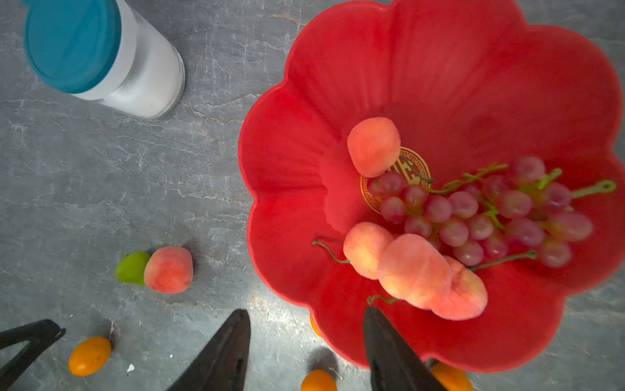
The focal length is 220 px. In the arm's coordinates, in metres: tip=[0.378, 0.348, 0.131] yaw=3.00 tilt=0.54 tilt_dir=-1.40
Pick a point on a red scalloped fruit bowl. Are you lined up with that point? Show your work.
Red scalloped fruit bowl: pixel (439, 67)
Going straight down, the gripper lands at: (323, 262)
Offset right in the picture ≈ 0.094 m
Offset up in the picture ≈ 0.147 m
Picture right, in the arm's axes = (cos(yaw), sin(yaw)) = (cos(3.00), sin(3.00)) = (-0.990, 0.141)
Picture up, in the arm's axes = (-sin(yaw), cos(yaw)) = (-0.141, -0.990)
Move = offset right × picture right + offset up × picture up = 0.094 × (-0.990, 0.141) + 0.147 × (-0.141, -0.990) = (-0.114, -0.132) m
Goal = tip + move = (0.378, 0.348) + (-0.114, -0.132) = (0.264, 0.216) m
Length of the move = √((-0.114)² + (-0.132)²) = 0.174 m
Lined up (within 0.02 m)? 0.174 ≥ 0.02, so no
